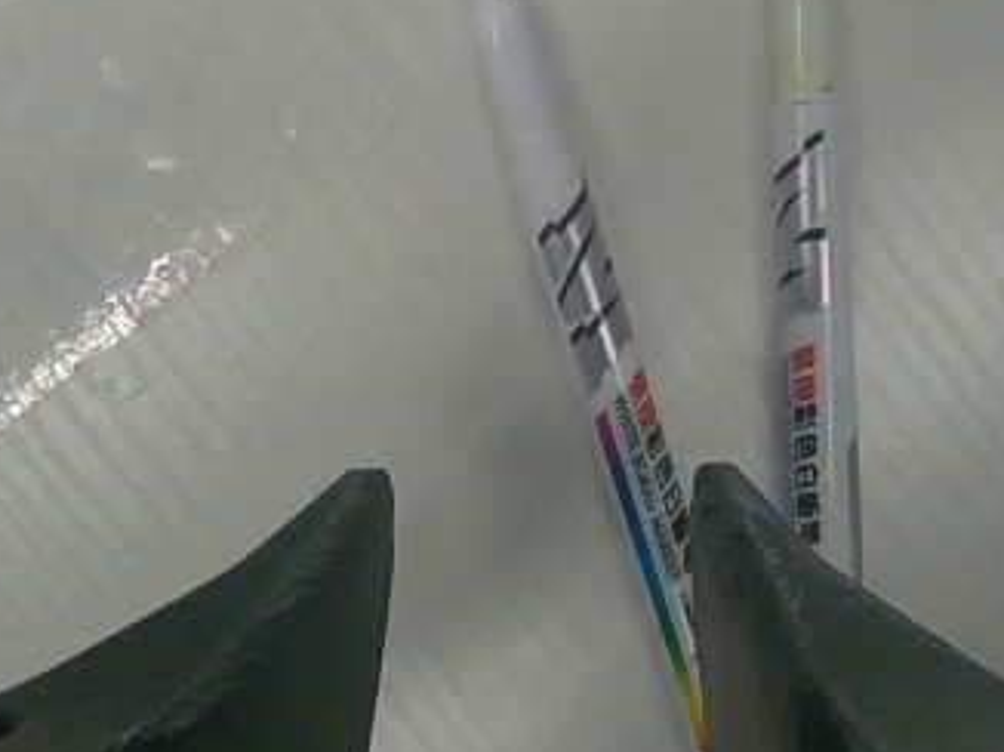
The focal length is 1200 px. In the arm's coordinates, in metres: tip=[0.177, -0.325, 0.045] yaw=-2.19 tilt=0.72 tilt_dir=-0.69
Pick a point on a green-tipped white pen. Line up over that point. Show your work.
Green-tipped white pen: at (814, 254)
Where the gripper would land: (536, 435)
Gap right in the picture ≈ 0.039 m
Gap up in the picture ≈ 0.028 m
Picture right, in the arm's axes = (cos(yaw), sin(yaw)) = (cos(-2.19), sin(-2.19)) = (-0.580, -0.814)
Picture up, in the arm's axes = (-sin(yaw), cos(yaw)) = (0.814, -0.580)
Move = gap right × picture right + gap up × picture up = 0.039 × (-0.580, -0.814) + 0.028 × (0.814, -0.580) = (0.000, -0.048) m
New position = tip + move = (0.177, -0.325) + (0.000, -0.048) = (0.177, -0.373) m
Length of the move = √(0.000² + (-0.048)²) = 0.048 m
Already lined up (within 0.02 m)? 0.048 ≥ 0.02, so no
